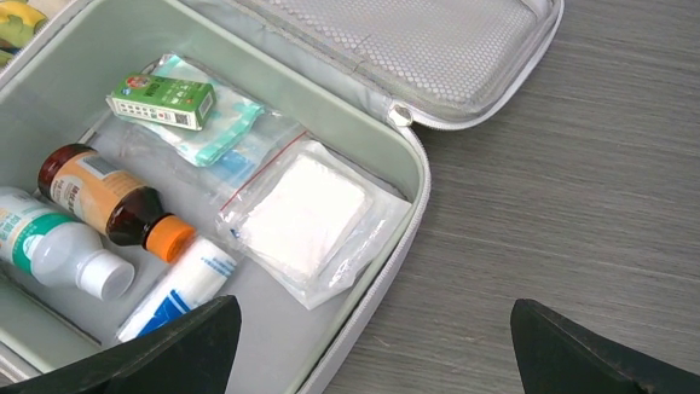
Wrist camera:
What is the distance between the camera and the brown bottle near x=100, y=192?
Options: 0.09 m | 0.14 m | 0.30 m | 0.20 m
0.30 m
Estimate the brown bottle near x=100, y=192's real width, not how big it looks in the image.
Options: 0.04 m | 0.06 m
0.04 m
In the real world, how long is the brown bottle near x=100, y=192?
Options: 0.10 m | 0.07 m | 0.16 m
0.10 m
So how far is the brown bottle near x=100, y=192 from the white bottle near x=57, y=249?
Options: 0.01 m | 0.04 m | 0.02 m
0.04 m
